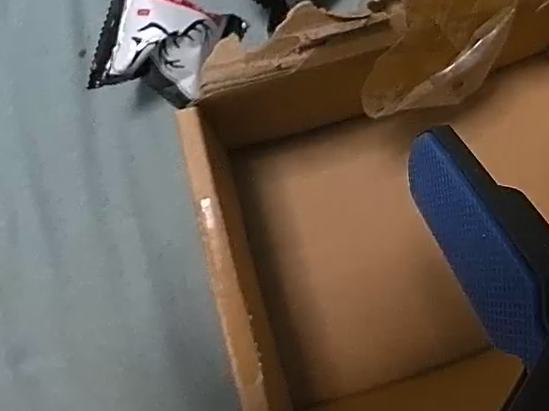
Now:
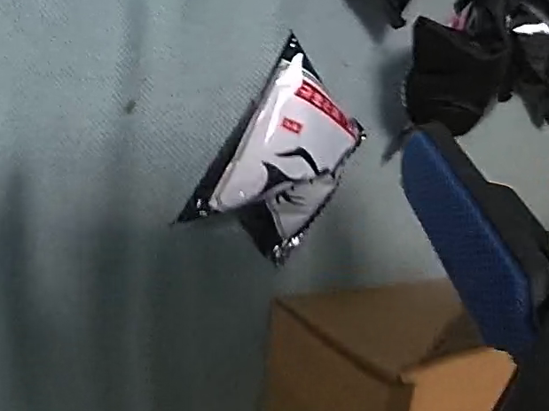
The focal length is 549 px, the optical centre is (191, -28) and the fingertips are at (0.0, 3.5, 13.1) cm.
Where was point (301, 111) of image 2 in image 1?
[147, 3]
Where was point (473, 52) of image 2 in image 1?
out of view
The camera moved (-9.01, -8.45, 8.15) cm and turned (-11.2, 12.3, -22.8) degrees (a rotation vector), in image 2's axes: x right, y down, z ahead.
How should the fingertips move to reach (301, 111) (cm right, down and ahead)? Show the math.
In image 1: (147, 3)
Lens distortion: small
Corrected for the turn = (147, 3) rotated by (11.2, -12.3, 22.8) degrees = (39, -148)
Shift in x = 39 − 301 = -262 px
Pixels from centre = 39 − 191 = -152 px
Depth = (focal length × move right − pixels from centre × move ahead) / shift = (549 × (-9.01) − (-152) × 8.15) / (-262) = (-4946.49 − (-1238.8)) / (-262) = -3707.69 / (-262) = 14.2 cm
Right of the camera ≈ 3.0 cm
Down from the camera ≈ 3.8 cm
From the fingertips = (right, down, depth) − fingertips = (3.0, 3.8, 14.2) − (0.0, 3.5, 13.1) = (3.0, 0.3, 1.1) cm
Would the fingertips close on that exact spot? maybe
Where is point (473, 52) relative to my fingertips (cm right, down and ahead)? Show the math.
In image 1: out of view, so can't triangulate
Depth by eye ≈ 16.1 cm
Right of the camera ≈ 9.2 cm
Down from the camera ≈ 2.6 cm
From the fingertips = (right, down, depth) − fingertips = (9.2, 2.6, 16.1) − (0.0, 3.5, 13.1) = (9.2, -0.9, 3.0) cm
Would the fingertips close on that exact spot? no
